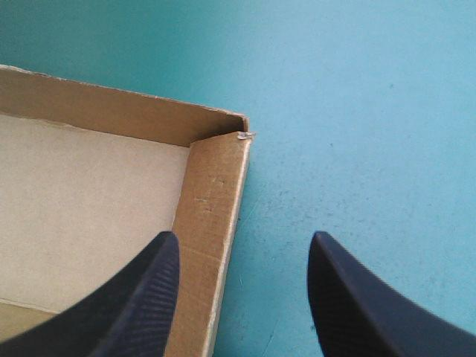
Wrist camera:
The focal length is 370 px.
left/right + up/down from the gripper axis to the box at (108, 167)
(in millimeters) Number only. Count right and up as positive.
-130, -62

